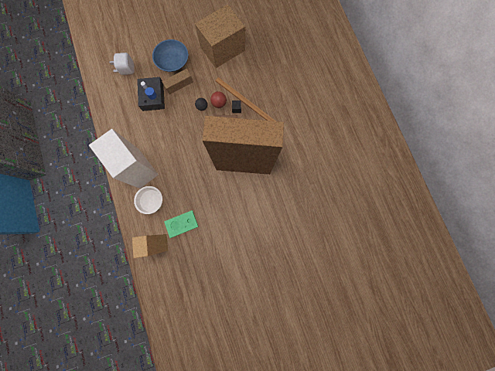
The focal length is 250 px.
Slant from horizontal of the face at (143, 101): 3 degrees
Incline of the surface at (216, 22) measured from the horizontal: 0 degrees
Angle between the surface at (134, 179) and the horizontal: 90 degrees
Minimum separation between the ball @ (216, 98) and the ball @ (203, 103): 1 cm
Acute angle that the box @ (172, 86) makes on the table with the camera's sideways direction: 30 degrees
